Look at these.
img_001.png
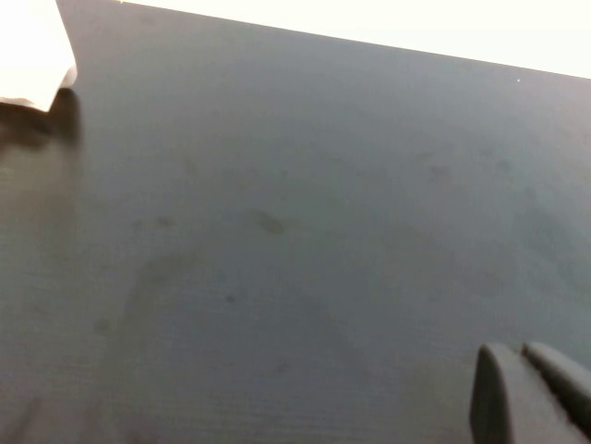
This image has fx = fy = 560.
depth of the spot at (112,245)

About 12.0in.

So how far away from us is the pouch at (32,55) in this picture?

About 14.5in.

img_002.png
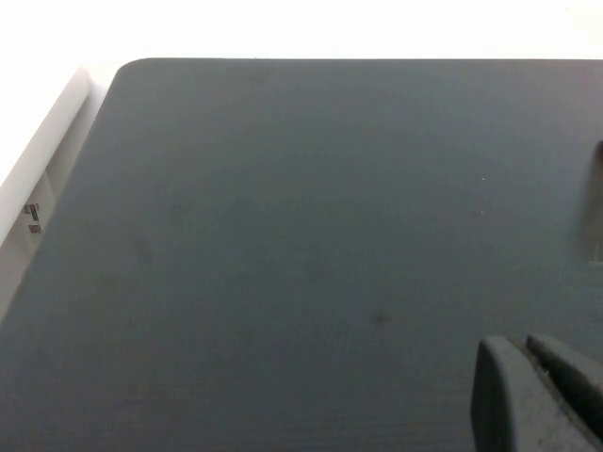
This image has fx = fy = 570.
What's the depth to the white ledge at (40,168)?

About 19.2in.

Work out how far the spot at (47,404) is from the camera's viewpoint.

About 10.6in.

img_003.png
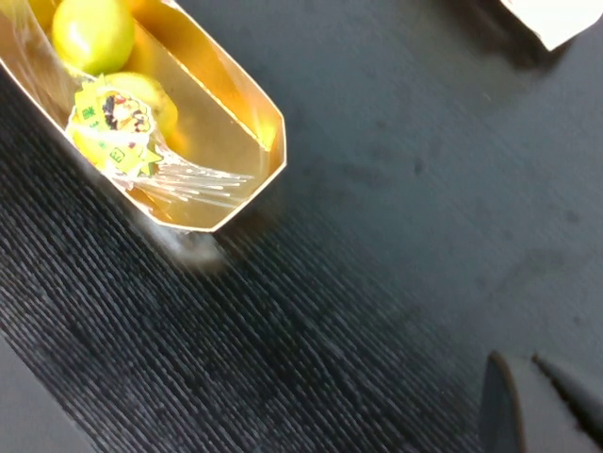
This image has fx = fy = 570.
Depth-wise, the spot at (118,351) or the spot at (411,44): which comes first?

The spot at (118,351).

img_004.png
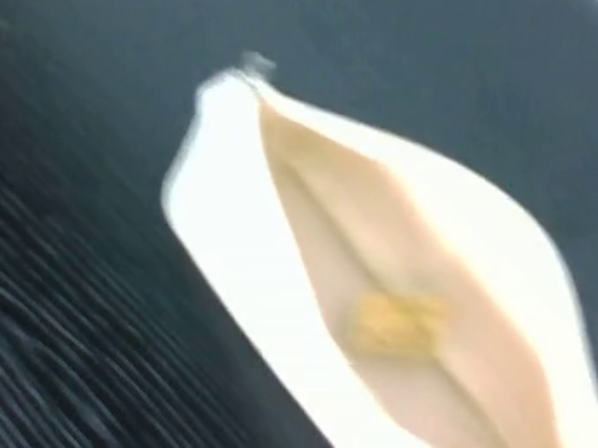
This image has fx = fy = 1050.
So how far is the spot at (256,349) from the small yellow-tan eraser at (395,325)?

About 2.3in.

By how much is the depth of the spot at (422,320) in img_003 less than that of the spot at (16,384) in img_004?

2.5in.

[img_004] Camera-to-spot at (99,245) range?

About 17.0in.

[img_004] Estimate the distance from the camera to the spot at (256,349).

About 16.8in.

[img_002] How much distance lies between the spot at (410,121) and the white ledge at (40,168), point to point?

About 12.5in.

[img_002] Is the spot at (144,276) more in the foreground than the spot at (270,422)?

No.

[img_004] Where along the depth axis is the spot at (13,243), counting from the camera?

About 16.9in.

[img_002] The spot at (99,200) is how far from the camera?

About 15.5in.

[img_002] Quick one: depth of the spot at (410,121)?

About 19.1in.

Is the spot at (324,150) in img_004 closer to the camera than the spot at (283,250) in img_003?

No.

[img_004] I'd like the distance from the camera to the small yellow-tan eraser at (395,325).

About 17.1in.

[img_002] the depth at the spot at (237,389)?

About 10.9in.

